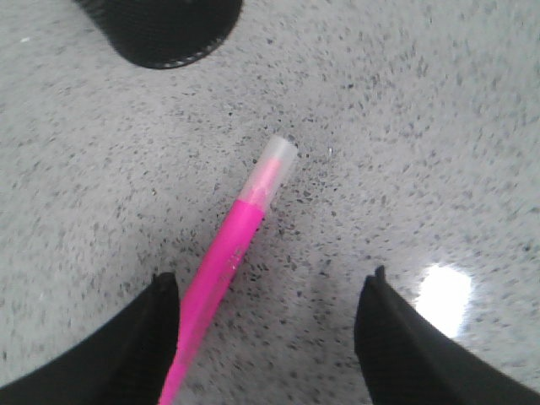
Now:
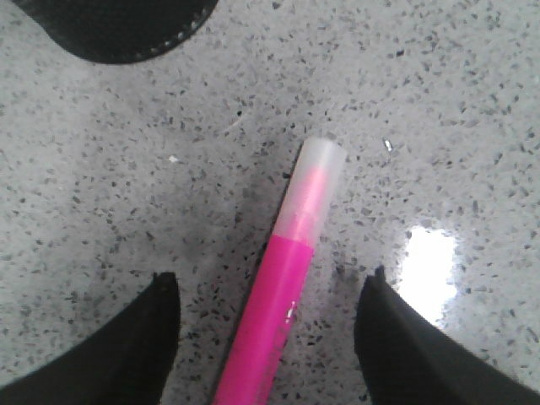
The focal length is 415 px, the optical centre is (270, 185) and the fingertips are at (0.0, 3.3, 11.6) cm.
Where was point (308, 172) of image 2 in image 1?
[266, 159]
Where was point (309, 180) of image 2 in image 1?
[266, 164]
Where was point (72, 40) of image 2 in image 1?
[125, 48]
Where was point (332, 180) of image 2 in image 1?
[284, 167]
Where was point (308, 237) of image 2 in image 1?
[259, 203]
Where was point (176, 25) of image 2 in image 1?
[196, 47]
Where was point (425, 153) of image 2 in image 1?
[355, 158]
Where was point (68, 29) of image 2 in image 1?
[122, 40]
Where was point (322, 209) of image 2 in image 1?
[273, 186]
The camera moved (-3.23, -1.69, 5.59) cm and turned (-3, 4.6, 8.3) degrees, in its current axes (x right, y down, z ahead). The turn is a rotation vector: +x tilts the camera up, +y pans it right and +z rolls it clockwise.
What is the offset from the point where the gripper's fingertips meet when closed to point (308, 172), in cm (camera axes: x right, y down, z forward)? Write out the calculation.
In image 1: (266, 159)
Lens distortion: small
With the camera's turn undone = (266, 159) rotated by (3, -4.6, -8.3) degrees = (227, 140)
Disparity in x = 227 - 308 = -81 px
Pixels from centre = 227 - 270 = -43 px
Depth = (focal length · move right - pixels from centre · move ahead) / disparity = (415 · (-3.23) - (-43) · 5.59) / (-81) = (-1340.45 - (-240.37)) / (-81) = -1100.08 / (-81) = 13.6 cm
Right of the camera = (x - centre x) · depth / focal length = (308 - 270) · 13.6 / 415 = 1.2 cm
Down from the camera = (y - centre y) · depth / focal length = (172 - 185) · 13.6 / 415 = -0.4 cm
Offset = (right, down, depth) - fingertips = (1.2, -0.4, 13.6) - (0.0, 3.3, 11.6) = (1.2, -3.7, 2.0) cm
Between the fingers? no
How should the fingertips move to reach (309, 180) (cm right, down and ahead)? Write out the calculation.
In image 1: (266, 164)
Lens distortion: small
With the camera's turn undone = (266, 164) rotated by (3, -4.6, -8.3) degrees = (228, 145)
Disparity in x = 228 - 309 = -81 px
Pixels from centre = 228 - 270 = -42 px
Depth = (focal length · move right - pixels from centre · move ahead) / disparity = (415 · (-3.23) - (-42) · 5.59) / (-81) = (-1340.45 - (-234.78)) / (-81) = -1105.67 / (-81) = 13.7 cm
Right of the camera = (x - centre x) · depth / focal length = (309 - 270) · 13.7 / 415 = 1.3 cm
Down from the camera = (y - centre y) · depth / focal length = (180 - 185) · 13.7 / 415 = -0.2 cm
Offset = (right, down, depth) - fingertips = (1.3, -0.2, 13.7) - (0.0, 3.3, 11.6) = (1.3, -3.5, 2.1) cm
Between the fingers? no
